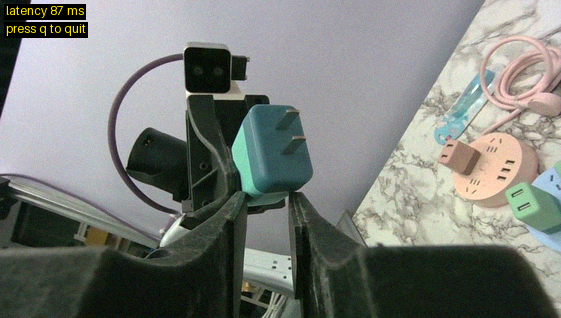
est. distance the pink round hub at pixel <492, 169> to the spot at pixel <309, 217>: 42 centimeters.
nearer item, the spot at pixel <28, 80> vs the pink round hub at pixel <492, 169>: The pink round hub at pixel <492, 169>.
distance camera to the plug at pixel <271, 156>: 13 centimeters.
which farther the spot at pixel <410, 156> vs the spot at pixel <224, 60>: The spot at pixel <410, 156>.
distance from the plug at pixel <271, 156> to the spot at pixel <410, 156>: 60 centimeters.
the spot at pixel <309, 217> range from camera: 10 centimeters.
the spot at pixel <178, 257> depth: 7 centimeters.
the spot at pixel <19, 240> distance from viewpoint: 299 centimeters.
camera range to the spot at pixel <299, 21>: 67 centimeters.
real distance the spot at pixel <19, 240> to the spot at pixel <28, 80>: 333 centimeters.
